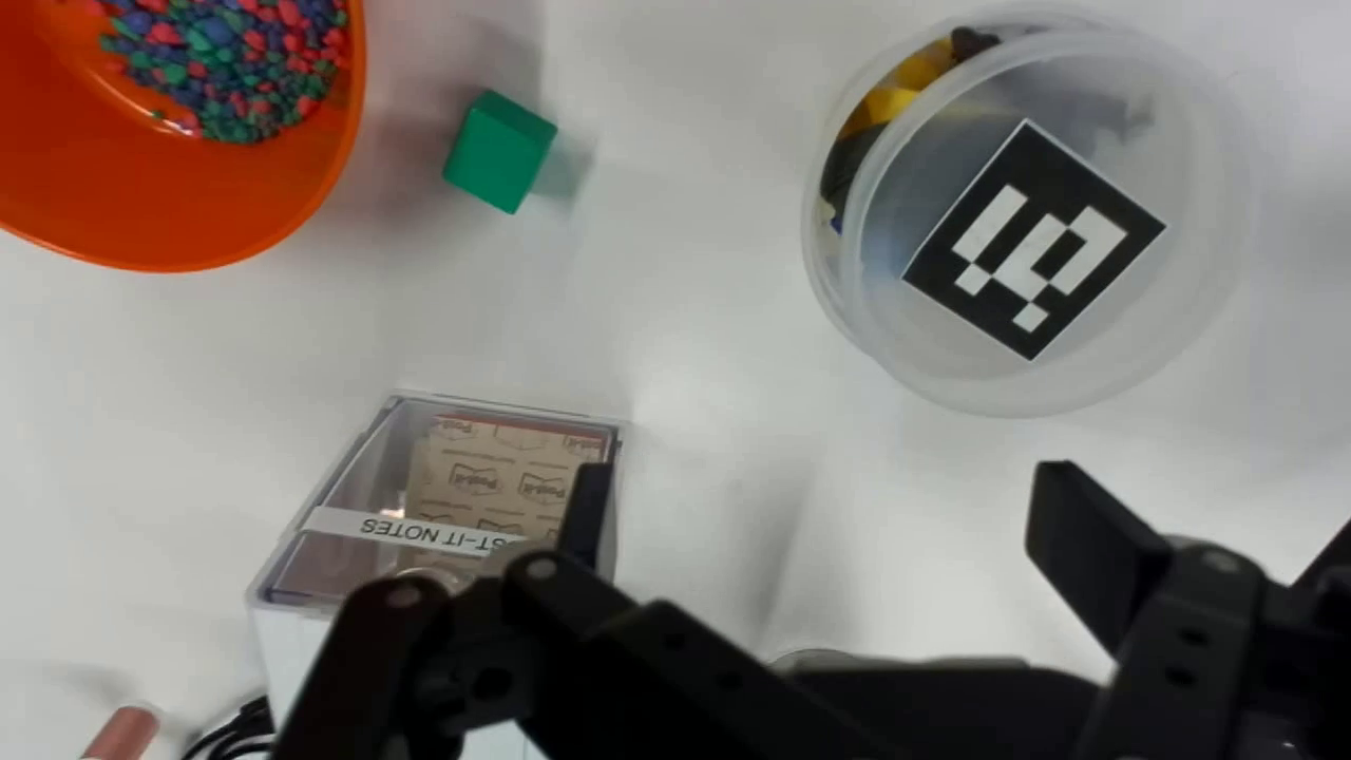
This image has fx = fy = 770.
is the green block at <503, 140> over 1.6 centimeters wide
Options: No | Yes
Yes
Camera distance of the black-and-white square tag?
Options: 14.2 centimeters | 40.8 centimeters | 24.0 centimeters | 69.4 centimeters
24.0 centimeters
